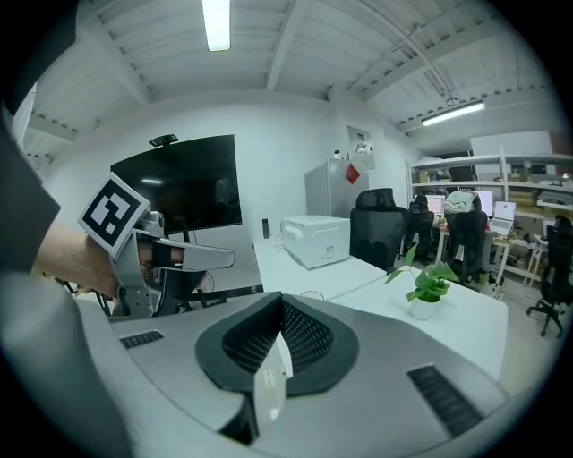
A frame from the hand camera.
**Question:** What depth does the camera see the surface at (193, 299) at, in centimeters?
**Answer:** 141.0

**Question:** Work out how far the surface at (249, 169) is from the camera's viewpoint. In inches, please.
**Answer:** 56.3

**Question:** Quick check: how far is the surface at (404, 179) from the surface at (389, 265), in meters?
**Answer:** 2.410

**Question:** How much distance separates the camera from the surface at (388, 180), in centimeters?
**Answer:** 182.7

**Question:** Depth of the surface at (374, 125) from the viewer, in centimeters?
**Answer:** 163.0

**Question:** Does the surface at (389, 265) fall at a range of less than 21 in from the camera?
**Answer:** No.

